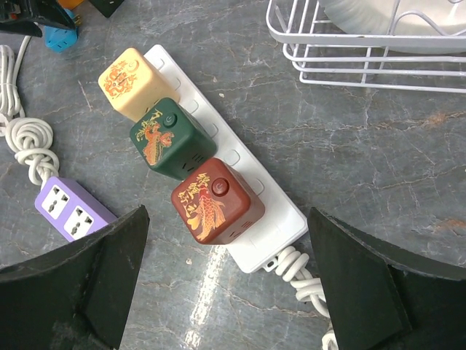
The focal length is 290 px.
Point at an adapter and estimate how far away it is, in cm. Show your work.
Location: (70, 208)
Endpoints: (57, 228), (88, 192)
Size in the image = √((88 - 57)² + (228 - 192)²) = 48 px
True size ≈ 5.7 cm
Depth = focal length × true size / size in the image = 290 × 5.7 / 48 = 34.4 cm
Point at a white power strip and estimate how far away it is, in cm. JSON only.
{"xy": [282, 225], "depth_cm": 26.6}
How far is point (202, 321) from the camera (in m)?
0.30
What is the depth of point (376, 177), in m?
0.28
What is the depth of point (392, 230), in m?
0.26
